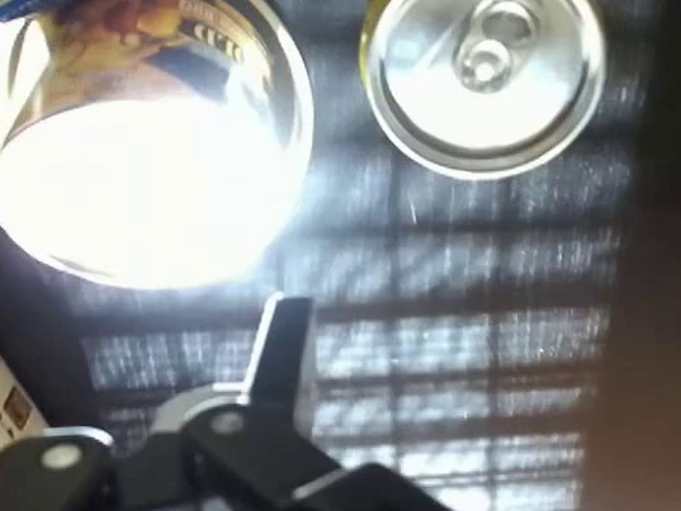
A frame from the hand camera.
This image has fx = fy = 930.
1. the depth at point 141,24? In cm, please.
Point 141,24 sits about 26.9 centimetres away.
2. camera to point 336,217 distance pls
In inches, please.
Point 336,217 sits about 15.2 inches away.
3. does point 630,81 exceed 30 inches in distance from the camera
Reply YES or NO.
NO
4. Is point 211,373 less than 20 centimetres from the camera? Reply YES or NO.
NO
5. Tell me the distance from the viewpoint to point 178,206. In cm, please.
Its depth is about 27.9 centimetres.
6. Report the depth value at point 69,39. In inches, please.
Depth: 10.6 inches.
